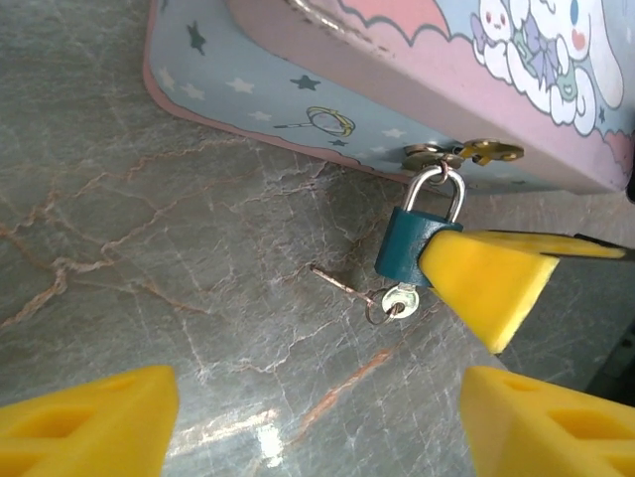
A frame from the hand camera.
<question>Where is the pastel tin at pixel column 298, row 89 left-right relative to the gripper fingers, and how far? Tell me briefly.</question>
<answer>Just about 0.2 in to the left.</answer>
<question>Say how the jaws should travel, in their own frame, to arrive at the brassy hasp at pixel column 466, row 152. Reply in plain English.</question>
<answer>Should be 1.7 in to the right, 1.8 in up and 1.8 in forward.</answer>
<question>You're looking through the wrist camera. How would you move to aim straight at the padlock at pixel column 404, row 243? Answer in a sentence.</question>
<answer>Correction is 1.1 in to the right and 0.5 in up.</answer>
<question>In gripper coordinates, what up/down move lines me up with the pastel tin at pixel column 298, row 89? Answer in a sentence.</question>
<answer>In the gripper's frame, the vertical correction needed to align with the pastel tin at pixel column 298, row 89 is 2.5 in up.</answer>
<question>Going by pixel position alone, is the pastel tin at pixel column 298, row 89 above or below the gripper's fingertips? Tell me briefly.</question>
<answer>The pastel tin at pixel column 298, row 89 appears above the gripper's fingertips in the photo.</answer>
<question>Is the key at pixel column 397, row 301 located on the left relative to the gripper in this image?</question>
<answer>nope</answer>
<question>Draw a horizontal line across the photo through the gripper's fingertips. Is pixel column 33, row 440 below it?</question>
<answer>Yep.</answer>
